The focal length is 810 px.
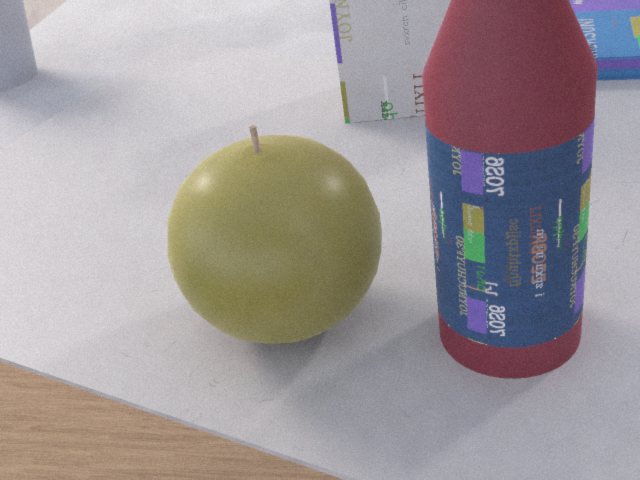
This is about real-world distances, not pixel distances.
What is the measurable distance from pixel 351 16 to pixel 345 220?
19.2cm

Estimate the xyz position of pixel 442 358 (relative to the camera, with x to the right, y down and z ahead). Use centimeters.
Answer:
(4.6, 4.5, 30.5)

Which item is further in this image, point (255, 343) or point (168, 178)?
point (168, 178)

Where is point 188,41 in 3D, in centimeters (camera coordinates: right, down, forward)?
(-10.4, -15.7, 64.1)

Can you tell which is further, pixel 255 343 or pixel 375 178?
pixel 375 178

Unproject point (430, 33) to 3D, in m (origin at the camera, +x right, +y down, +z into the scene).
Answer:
(0.060, -0.113, 0.444)

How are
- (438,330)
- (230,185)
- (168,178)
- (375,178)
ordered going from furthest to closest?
(168,178) → (375,178) → (438,330) → (230,185)

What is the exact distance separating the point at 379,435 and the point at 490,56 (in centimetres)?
13.1

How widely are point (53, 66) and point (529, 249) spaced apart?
48.7cm

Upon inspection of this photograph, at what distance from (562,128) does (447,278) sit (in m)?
0.070

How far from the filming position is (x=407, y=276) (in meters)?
0.349

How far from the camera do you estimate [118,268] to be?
38.4 centimetres

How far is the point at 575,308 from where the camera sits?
0.284 meters

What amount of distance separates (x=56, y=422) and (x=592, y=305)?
139.2 cm

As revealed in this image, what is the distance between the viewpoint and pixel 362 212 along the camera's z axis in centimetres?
29.4

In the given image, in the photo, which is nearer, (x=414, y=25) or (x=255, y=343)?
(x=255, y=343)

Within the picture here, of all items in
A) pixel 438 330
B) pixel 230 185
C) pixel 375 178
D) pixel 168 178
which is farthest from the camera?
pixel 168 178

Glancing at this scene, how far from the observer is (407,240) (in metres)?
0.371

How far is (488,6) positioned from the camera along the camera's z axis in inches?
9.00

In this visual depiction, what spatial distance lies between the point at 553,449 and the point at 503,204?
82mm

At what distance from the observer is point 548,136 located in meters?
0.238

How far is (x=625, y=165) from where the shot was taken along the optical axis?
39.9cm

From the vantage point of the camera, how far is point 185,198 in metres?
0.296
